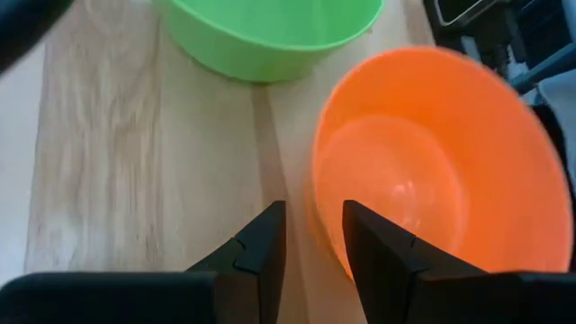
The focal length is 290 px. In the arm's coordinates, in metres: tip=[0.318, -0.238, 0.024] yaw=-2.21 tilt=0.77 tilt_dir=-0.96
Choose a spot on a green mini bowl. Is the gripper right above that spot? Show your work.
Green mini bowl: at (220, 27)
Going straight down, the gripper lands at: (291, 228)
Offset right in the picture: about -0.043 m
Offset up in the picture: about 0.066 m
Picture right, in the arm's axes = (cos(yaw), sin(yaw)) = (cos(-2.21), sin(-2.21)) = (-0.597, -0.803)
Picture up, in the arm's axes = (-sin(yaw), cos(yaw)) = (0.803, -0.597)
Move = offset right * picture right + offset up * picture up = -0.043 * (-0.597, -0.803) + 0.066 * (0.803, -0.597) = (0.079, -0.005) m
Target = tip + move = (0.318, -0.238) + (0.079, -0.005) = (0.397, -0.243) m
Length of the move = sqrt(0.079^2 + (-0.005)^2) = 0.079 m
Lined up (within 0.02 m)? 0.079 >= 0.02, so no
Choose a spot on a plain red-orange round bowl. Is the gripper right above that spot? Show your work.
Plain red-orange round bowl: at (435, 151)
Going straight down, the gripper lands at: (291, 228)
Offset right in the picture: about 0.083 m
Offset up in the picture: about 0.046 m
Picture right, in the arm's axes = (cos(yaw), sin(yaw)) = (cos(-2.21), sin(-2.21)) = (-0.597, -0.803)
Picture up, in the arm's axes = (-sin(yaw), cos(yaw)) = (0.803, -0.597)
Move = offset right * picture right + offset up * picture up = 0.083 * (-0.597, -0.803) + 0.046 * (0.803, -0.597) = (-0.013, -0.094) m
Target = tip + move = (0.318, -0.238) + (-0.013, -0.094) = (0.305, -0.332) m
Length of the move = sqrt((-0.013)^2 + (-0.094)^2) = 0.095 m
Lined up (within 0.02 m)? 0.095 >= 0.02, so no
